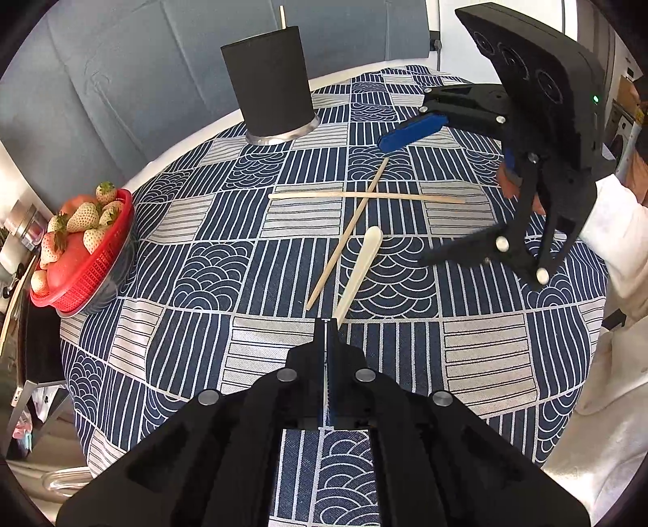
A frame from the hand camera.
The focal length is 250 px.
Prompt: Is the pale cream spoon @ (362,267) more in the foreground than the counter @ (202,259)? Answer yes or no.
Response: yes

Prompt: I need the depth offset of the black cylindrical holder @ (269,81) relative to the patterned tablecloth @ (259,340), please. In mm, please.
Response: 79 mm

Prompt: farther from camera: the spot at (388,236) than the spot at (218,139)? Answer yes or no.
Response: no

